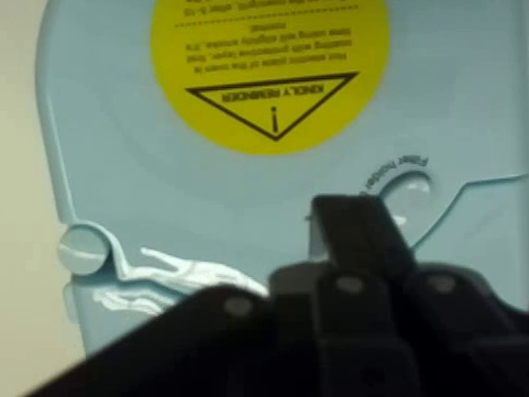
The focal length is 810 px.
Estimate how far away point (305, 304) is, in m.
0.13
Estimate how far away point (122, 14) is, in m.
0.22
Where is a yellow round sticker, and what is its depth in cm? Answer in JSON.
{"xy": [272, 9], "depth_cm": 21.6}
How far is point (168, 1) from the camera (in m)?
0.22
